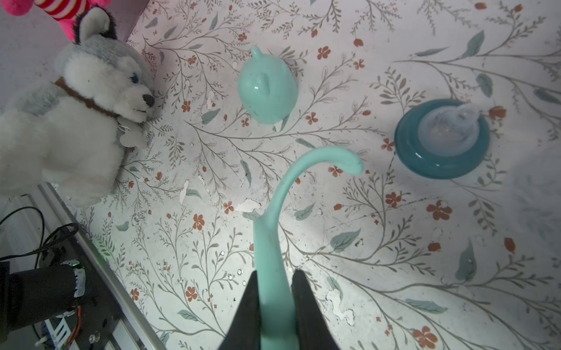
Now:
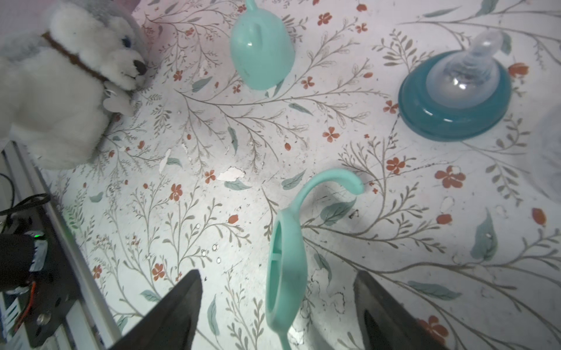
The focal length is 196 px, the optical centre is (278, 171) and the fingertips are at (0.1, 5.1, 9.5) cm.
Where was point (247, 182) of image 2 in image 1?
[263, 213]
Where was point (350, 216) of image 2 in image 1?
[356, 244]
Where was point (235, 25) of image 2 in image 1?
[242, 69]
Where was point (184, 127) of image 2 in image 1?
[198, 159]
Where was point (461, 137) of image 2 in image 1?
[448, 177]
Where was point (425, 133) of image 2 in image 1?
[418, 172]
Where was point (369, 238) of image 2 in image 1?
[372, 263]
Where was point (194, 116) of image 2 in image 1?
[207, 148]
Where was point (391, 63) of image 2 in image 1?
[387, 101]
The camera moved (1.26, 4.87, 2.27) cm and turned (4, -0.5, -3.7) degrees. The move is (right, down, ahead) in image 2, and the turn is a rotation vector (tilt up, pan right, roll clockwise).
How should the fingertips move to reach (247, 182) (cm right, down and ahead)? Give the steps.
In image 1: (263, 213)
Lens distortion: small
With the camera's turn undone = (263, 213) rotated by (-4, 0.5, 3.7) degrees = (261, 226)
Shift in y = 226 - 182 = 44 px
Pixels from centre = 226 - 171 = 55 px
Depth = (focal length * move down - pixels from centre * move ahead) / shift = (196 * 4.87 - 55 * 2.27) / 44 = (954.52 - 124.85) / 44 = 829.67 / 44 = 18.9 cm
Right of the camera = (x - centre x) * depth / focal length = (247 - 278) * 18.9 / 196 = -3.0 cm
Down from the camera = (y - centre y) * depth / focal length = (182 - 171) * 18.9 / 196 = 1.1 cm
Offset = (right, down, depth) - fingertips = (-3.0, 1.1, 18.9) - (0.1, 5.1, 9.5) = (-3.1, -4.0, 9.4) cm
Is that point where the fingertips would close? no
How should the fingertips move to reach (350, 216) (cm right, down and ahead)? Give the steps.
In image 1: (356, 244)
Lens distortion: small
With the camera's turn undone = (356, 244) rotated by (-4, 0.5, 3.7) degrees = (355, 265)
Shift in y = 265 - 216 = 49 px
Pixels from centre = 265 - 171 = 94 px
Depth = (focal length * move down - pixels from centre * move ahead) / shift = (196 * 4.87 - 94 * 2.27) / 49 = (954.52 - 213.38) / 49 = 741.14 / 49 = 15.1 cm
Right of the camera ~ 5.5 cm
Down from the camera ~ 3.2 cm
Offset = (right, down, depth) - fingertips = (5.5, 3.2, 15.1) - (0.1, 5.1, 9.5) = (5.4, -1.9, 5.6) cm
Is that point where the fingertips would close? no
